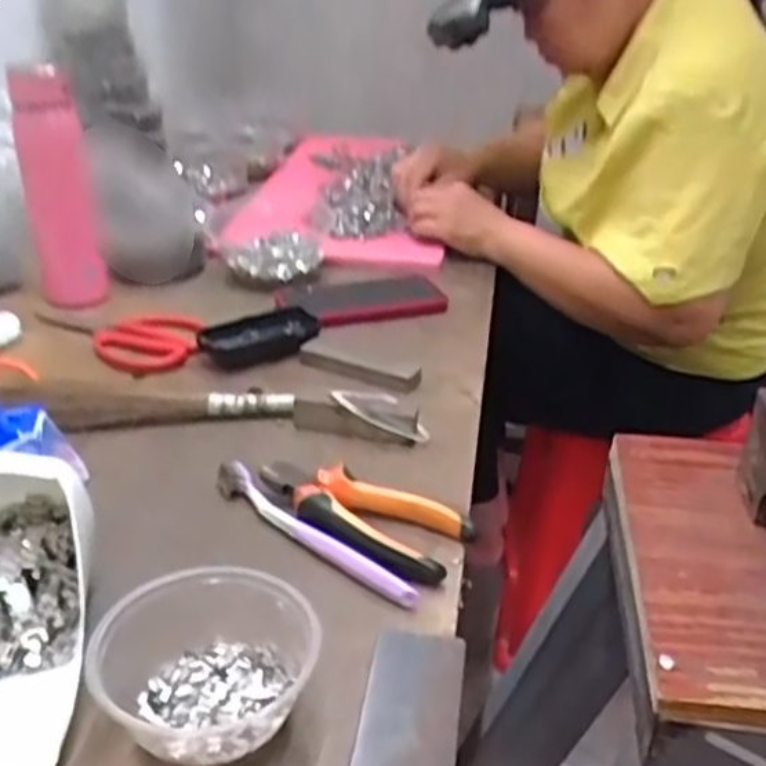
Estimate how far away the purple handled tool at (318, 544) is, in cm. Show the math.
Edges: (218, 469), (411, 609)
Real size across the line of sight ≈ 15.5 cm
Size in the image = √((411 - 218)² + (609 - 469)²) = 238 px
Focal length ≈ 860 px
Distance from the camera = focal length · real size / size in the image = 860 · 15.5 / 238 = 56.0 cm
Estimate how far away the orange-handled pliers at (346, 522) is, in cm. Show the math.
Edges: (259, 471), (446, 569)
Real size across the line of sight ≈ 13.8 cm
Size in the image = √((446 - 259)² + (569 - 471)²) = 211 px
Distance from the camera = focal length · real size / size in the image = 860 · 13.8 / 211 = 56.2 cm
